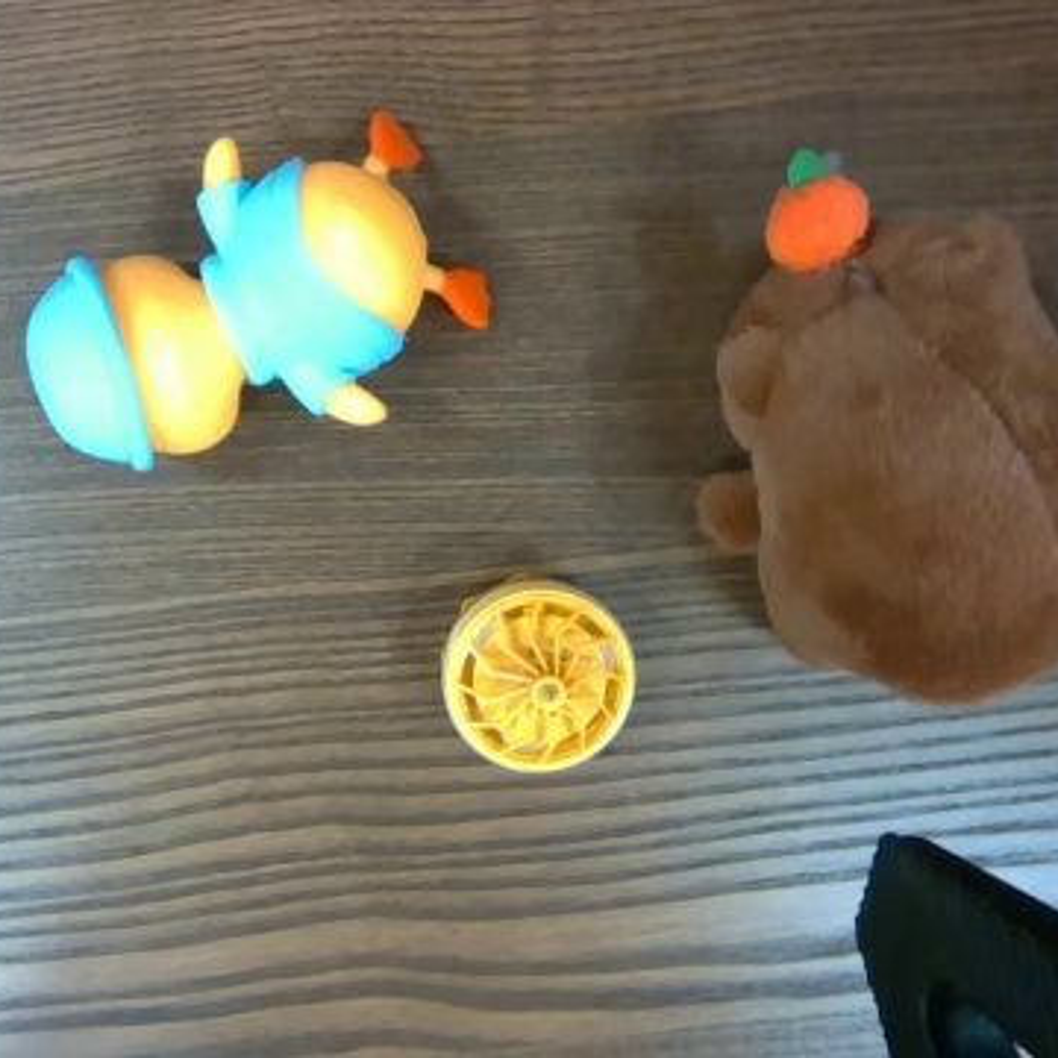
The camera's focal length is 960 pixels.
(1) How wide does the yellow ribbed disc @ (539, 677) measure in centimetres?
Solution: Roughly 5.1 centimetres
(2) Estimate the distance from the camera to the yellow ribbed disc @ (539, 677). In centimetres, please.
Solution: Roughly 25.0 centimetres
